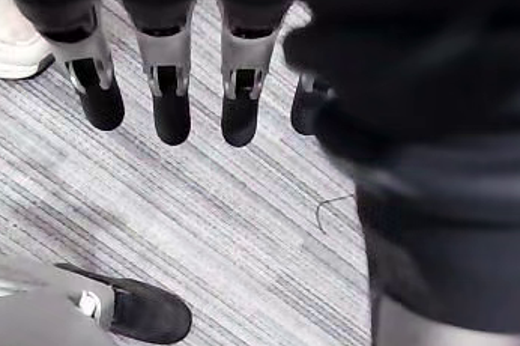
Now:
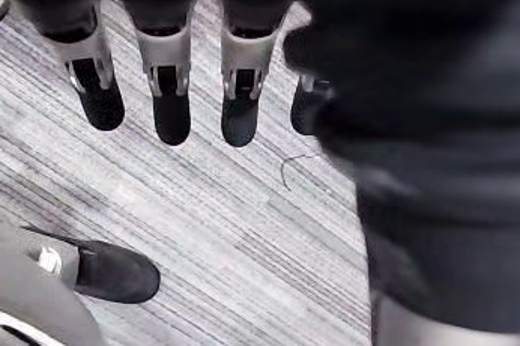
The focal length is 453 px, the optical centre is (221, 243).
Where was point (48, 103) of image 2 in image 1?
[89, 143]
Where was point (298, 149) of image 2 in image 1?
[333, 191]
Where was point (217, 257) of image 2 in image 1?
[249, 300]
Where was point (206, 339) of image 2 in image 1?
out of view
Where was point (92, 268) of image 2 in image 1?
[125, 307]
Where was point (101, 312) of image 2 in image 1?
out of view
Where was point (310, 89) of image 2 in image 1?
on the gripper
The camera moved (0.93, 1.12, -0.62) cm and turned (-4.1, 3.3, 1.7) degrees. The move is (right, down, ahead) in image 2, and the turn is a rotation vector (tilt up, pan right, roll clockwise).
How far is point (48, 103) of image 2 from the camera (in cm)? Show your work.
In image 1: (89, 143)
Lens distortion: small
Corrected for the turn = (89, 143) rotated by (4.1, -3.3, -1.7) degrees = (54, 111)
Disparity in y = 111 − 103 = 8 px, too small to triangulate
Estimated depth ≈ 54.6 cm
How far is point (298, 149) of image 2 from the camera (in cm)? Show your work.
In image 1: (333, 191)
Lens distortion: small
Corrected for the turn = (333, 191) rotated by (4.1, -3.3, -1.7) degrees = (305, 156)
Disparity in x = 305 − 298 = 7 px, too small to triangulate
Estimated depth ≈ 63.7 cm
